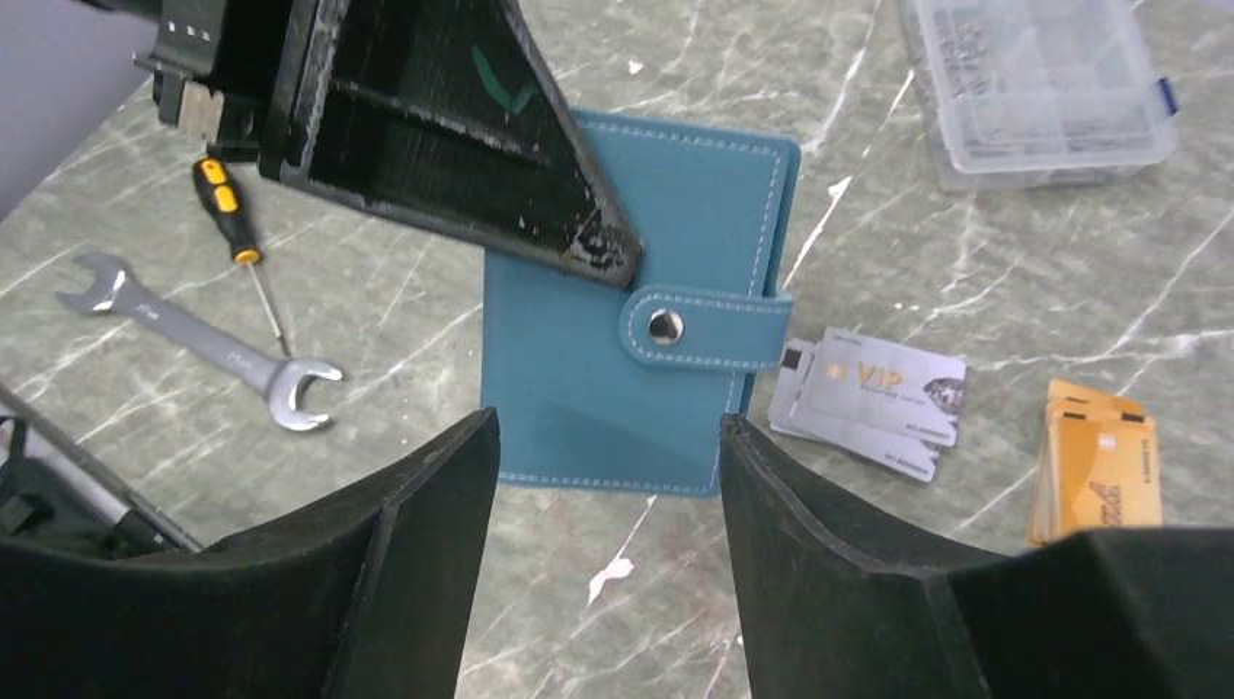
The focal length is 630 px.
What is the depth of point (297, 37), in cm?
12.4
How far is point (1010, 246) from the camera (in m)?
0.419
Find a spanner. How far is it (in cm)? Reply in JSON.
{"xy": [275, 377], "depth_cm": 40.2}
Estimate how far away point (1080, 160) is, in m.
0.394
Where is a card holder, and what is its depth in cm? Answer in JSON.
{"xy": [619, 364], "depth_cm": 17.6}
